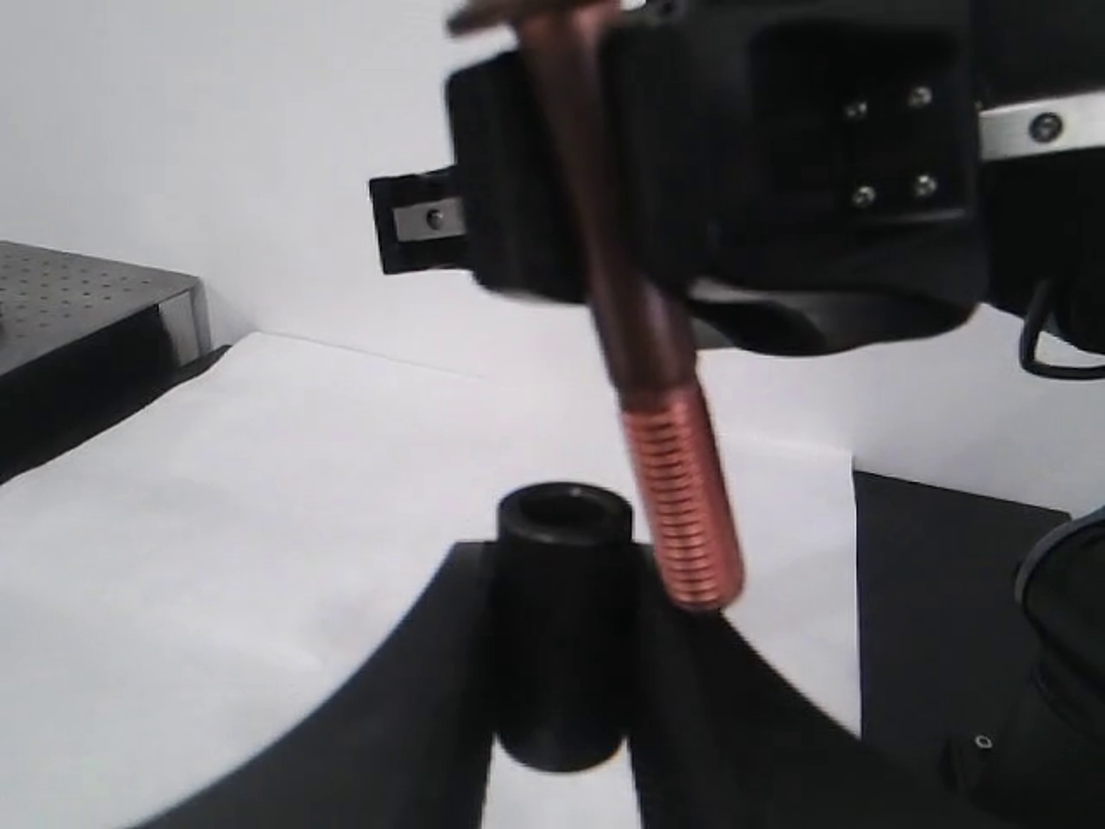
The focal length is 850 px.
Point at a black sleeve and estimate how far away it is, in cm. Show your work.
Position in the image: (561, 605)
Edge pixels: (563, 482), (563, 772)
Size in the image = 772 - 482 = 290 px
Physical size ~ 3.6 cm
Depth = focal length * physical size / size in the image = 850 * 3.6 / 290 = 10.6 cm
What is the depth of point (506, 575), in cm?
10.4
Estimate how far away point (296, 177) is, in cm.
71.2
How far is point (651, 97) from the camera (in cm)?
8.0
